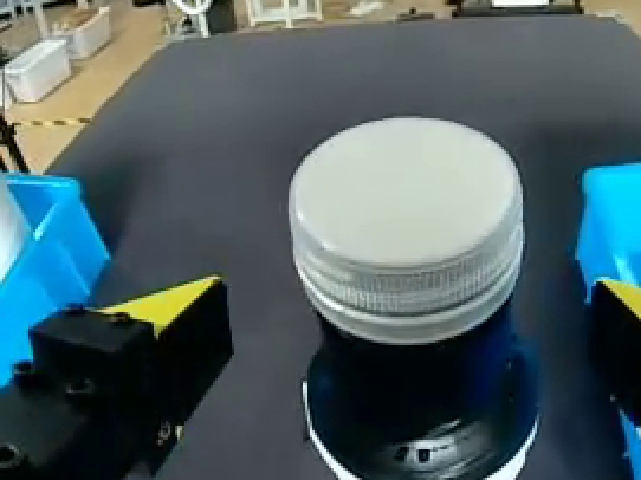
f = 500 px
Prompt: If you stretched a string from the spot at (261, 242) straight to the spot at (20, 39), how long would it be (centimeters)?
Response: 424.0 cm.

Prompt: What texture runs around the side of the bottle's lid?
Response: Fine vertical ridges

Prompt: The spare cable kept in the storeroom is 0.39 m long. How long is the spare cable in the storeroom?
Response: The spare cable is 0.39 m long.

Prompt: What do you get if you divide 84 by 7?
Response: 84 divided by 7 is 12.

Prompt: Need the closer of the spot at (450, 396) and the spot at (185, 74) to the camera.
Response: The spot at (450, 396).

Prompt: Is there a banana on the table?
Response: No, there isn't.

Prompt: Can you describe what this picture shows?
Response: A dark bottle with a white cap stands on a dark grey table between the black and yellow jaws of a gripper, with blue bins on either side.

